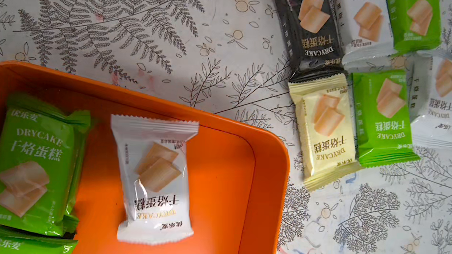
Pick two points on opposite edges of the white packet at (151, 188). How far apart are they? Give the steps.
Physical size ≈ 8.5 cm
Edges: (148, 244), (155, 119)
Size in the image = √((155 − 148)² + (244 − 119)²) = 125 px
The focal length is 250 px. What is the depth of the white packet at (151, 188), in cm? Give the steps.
Distance from the camera = focal length × physical size ÷ size in the image = 250 × 8.5 ÷ 125 = 17.0 cm
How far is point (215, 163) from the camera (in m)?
0.20
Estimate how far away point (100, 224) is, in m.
0.19
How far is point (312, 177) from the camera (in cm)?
21.0
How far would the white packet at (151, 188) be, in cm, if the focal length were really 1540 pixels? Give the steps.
Distance from the camera = focal length × physical size ÷ size in the image = 1540 × 8.5 ÷ 125 = 104.7 cm
